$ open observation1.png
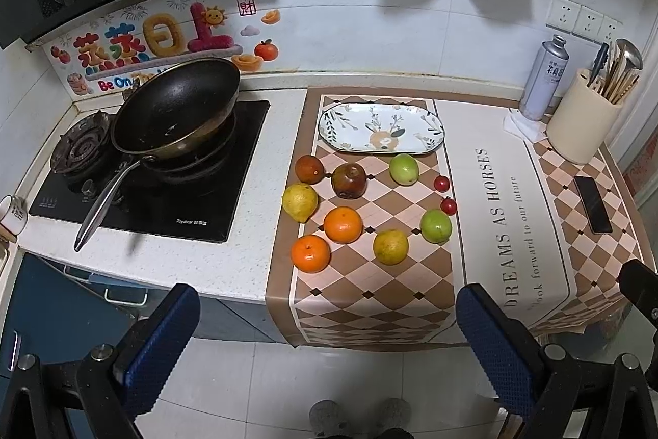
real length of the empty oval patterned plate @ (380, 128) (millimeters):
284
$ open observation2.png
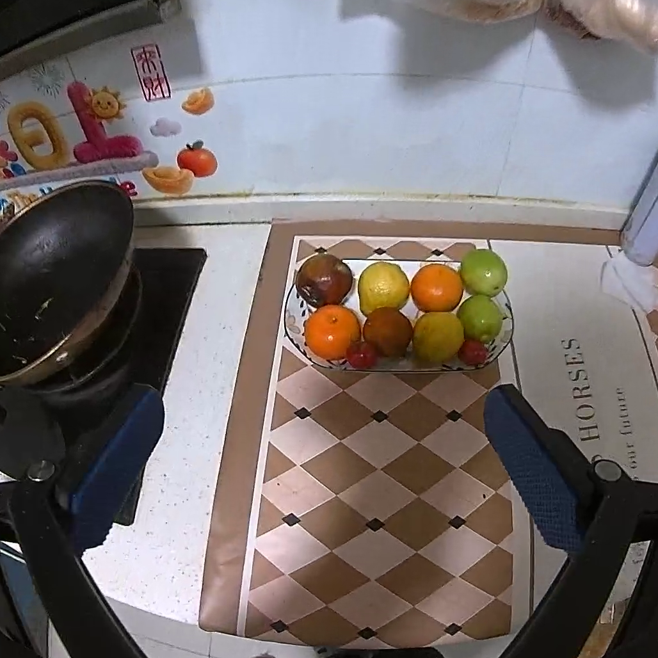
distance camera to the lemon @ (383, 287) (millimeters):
439
